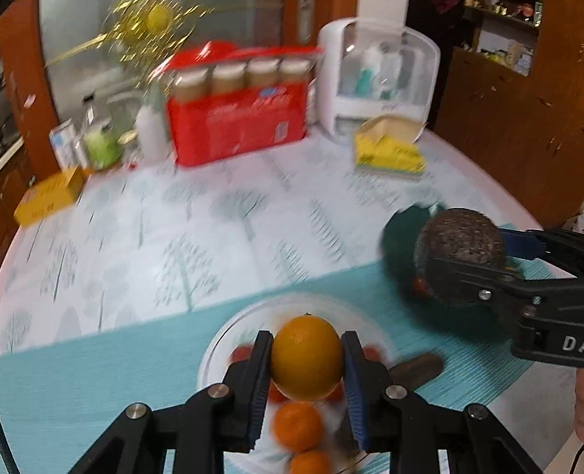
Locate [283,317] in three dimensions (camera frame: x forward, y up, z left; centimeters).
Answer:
(29.1, -8.7, 0.9)

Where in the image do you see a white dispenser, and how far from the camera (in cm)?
[376, 79], 53.6 cm

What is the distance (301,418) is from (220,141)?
1.560 ft

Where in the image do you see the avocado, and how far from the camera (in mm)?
[461,247], 131 mm

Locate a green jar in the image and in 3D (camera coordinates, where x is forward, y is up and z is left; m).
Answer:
(100,146), at (0.476, 0.212, 0.417)

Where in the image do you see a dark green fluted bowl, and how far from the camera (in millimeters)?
(398, 240), 357 millimeters

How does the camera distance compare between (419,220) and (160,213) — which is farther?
(160,213)

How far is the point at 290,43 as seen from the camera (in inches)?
22.65

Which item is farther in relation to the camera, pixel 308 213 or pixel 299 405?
pixel 308 213

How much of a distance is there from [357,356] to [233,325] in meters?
0.213

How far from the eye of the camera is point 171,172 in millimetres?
508

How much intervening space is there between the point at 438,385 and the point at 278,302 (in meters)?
0.202

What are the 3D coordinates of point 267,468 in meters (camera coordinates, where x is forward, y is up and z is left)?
(0.176, -0.199, 0.024)

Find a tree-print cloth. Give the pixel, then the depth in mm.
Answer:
[170,236], 379 mm

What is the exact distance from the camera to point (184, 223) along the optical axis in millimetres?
398

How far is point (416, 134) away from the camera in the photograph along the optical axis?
18.88 inches

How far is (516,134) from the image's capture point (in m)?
1.290

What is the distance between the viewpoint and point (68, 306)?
0.284m

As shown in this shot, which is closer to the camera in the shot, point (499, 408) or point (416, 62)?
point (499, 408)

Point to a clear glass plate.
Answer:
(219, 348)

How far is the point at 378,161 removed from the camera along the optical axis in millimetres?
479

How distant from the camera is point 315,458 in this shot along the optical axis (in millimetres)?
162

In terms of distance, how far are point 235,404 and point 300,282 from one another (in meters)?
0.255
